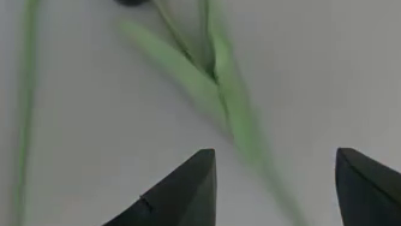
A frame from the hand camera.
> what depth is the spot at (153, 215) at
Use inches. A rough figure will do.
About 3in
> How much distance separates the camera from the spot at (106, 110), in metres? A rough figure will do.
About 0.23m
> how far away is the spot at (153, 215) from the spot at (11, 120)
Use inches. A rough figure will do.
About 8in
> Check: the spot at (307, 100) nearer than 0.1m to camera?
No
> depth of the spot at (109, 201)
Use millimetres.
About 238mm
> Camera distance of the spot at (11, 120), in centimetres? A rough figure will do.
About 23cm
